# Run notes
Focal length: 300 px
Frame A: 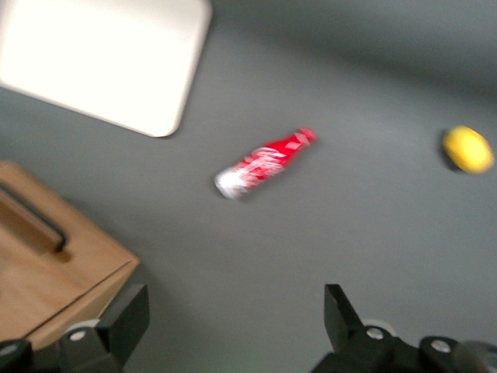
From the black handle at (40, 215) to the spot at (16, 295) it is 5.9 in.
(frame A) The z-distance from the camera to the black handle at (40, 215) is 19.6 in.
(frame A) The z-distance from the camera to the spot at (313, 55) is 21.3 in.
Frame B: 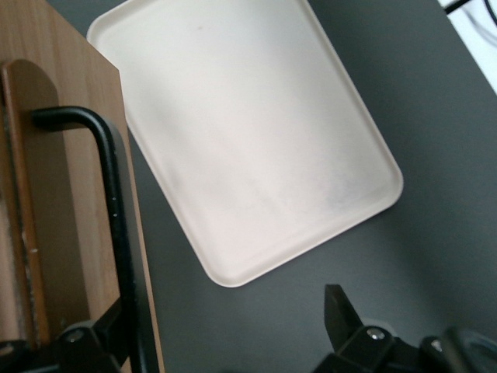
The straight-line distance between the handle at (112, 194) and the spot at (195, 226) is 10.6 in.
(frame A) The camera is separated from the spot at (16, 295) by 15.4 in.
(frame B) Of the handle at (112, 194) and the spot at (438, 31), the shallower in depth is the handle at (112, 194).
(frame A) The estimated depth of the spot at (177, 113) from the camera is 22.5 in.
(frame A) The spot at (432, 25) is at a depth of 20.5 in.
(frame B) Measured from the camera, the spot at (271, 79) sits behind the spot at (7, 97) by 10.3 in.
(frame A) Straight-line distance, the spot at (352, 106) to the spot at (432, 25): 7.5 in.
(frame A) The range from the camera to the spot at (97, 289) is 19.3 in.
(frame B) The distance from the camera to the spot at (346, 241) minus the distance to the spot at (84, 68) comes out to 7.7 in.
